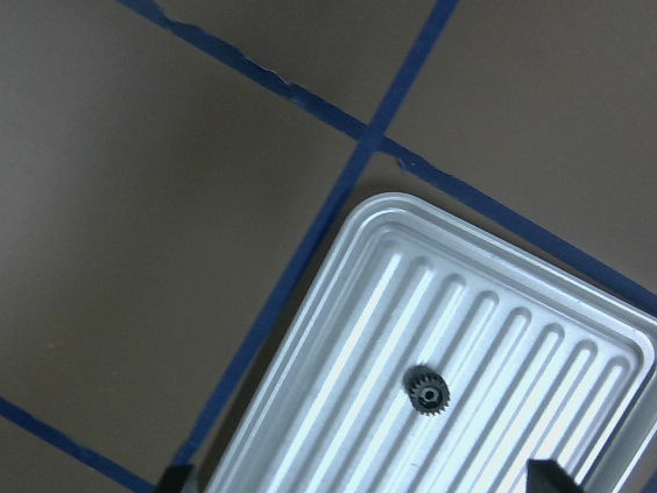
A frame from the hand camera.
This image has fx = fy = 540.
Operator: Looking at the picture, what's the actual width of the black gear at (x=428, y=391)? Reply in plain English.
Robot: To grasp the black gear at (x=428, y=391), the gripper must open about 0.8 inches.
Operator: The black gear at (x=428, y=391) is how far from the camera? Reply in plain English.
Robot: From the viewpoint of this photo, the black gear at (x=428, y=391) is 11.5 inches away.
